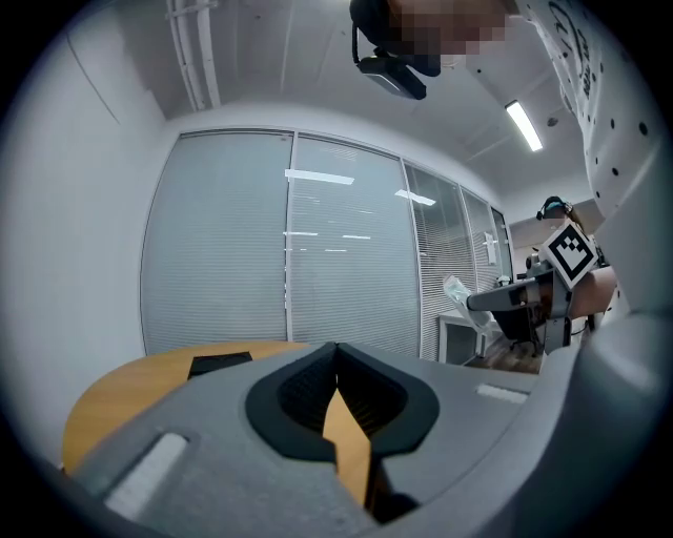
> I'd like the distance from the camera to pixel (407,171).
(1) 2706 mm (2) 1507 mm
2
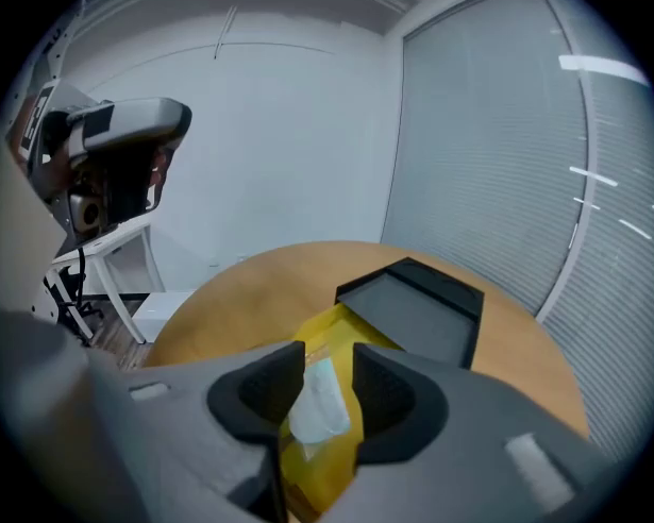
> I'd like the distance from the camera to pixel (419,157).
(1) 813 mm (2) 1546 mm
1
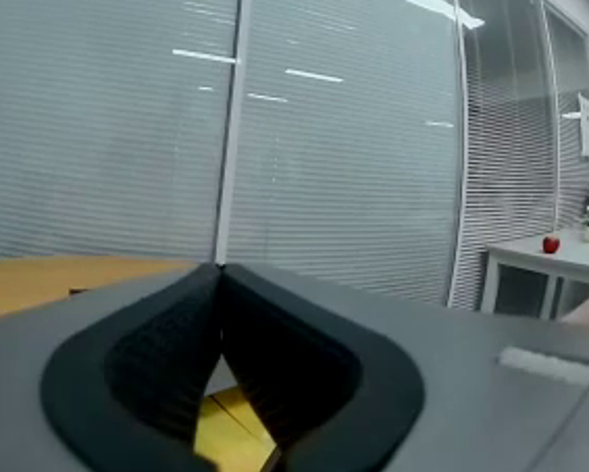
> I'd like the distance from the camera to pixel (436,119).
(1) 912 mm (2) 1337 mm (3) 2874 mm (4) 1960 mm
2
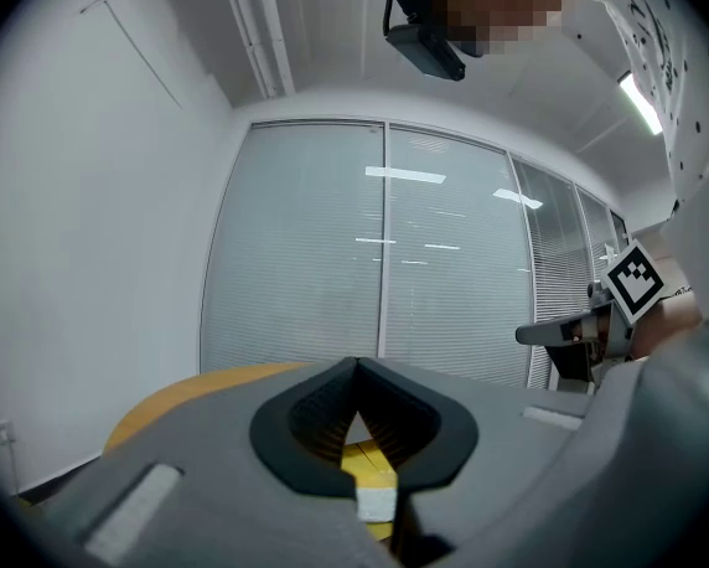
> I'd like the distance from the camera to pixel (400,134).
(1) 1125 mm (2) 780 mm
1
